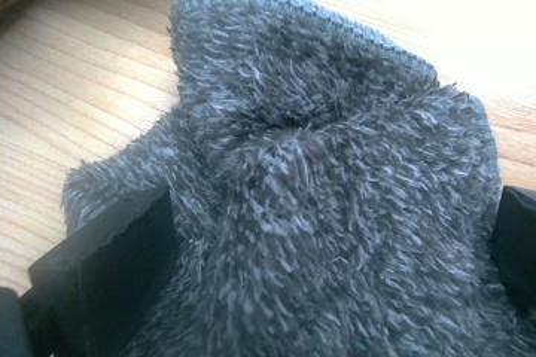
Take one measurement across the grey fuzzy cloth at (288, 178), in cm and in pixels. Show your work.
Physical span ≈ 12.4 cm
Opposite edges: (69, 178), (499, 178)
Span in pixels = 499 - 69 = 430 px
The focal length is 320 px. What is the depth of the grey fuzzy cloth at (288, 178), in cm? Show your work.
Depth = focal length * physical span / span in pixels = 320 * 12.4 / 430 = 9.2 cm
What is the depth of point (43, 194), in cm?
11.0
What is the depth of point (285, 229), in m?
0.08
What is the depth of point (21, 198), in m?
0.11
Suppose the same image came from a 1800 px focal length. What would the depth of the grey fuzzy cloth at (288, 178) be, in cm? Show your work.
Depth = focal length * physical span / span in pixels = 1800 * 12.4 / 430 = 51.9 cm
